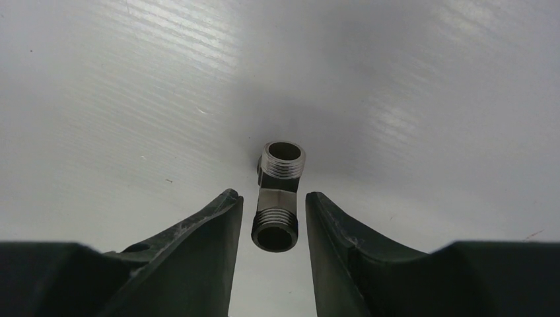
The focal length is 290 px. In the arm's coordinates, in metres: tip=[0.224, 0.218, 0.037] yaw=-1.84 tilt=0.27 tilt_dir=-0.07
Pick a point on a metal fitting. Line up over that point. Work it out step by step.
Metal fitting: at (282, 158)
Spot straight below the gripper: (273, 192)
Offset right in the image ~ 0.006 m
Offset up in the image ~ 0.021 m
Image right, in the arm's axes = (cos(yaw), sin(yaw)) = (cos(-1.84), sin(-1.84)) = (-0.266, -0.964)
Image up, in the arm's axes = (-sin(yaw), cos(yaw)) = (0.964, -0.266)
Move = offset right * image right + offset up * image up = 0.006 * (-0.266, -0.964) + 0.021 * (0.964, -0.266) = (0.019, -0.011) m
Target = tip + move = (0.224, 0.218) + (0.019, -0.011) = (0.243, 0.207) m
Distance to move = sqrt(0.019**2 + (-0.011)**2) = 0.022 m
Already lined up (within 0.02 m)? 0.022 >= 0.02, so no
